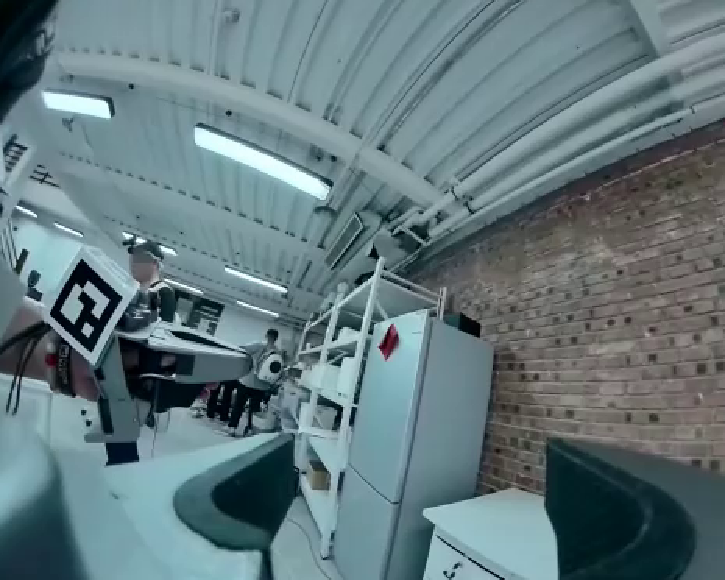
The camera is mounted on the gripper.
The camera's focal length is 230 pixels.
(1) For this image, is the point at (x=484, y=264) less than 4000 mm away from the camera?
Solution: Yes
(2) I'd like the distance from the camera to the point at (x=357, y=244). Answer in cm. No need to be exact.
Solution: It's about 275 cm away.
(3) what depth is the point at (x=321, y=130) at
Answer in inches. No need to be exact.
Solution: Estimated at 67 in.
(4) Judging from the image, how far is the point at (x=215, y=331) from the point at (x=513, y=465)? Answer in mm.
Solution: It's about 5939 mm.
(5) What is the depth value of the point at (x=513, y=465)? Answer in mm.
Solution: 829 mm or so.
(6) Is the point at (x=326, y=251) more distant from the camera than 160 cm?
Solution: Yes
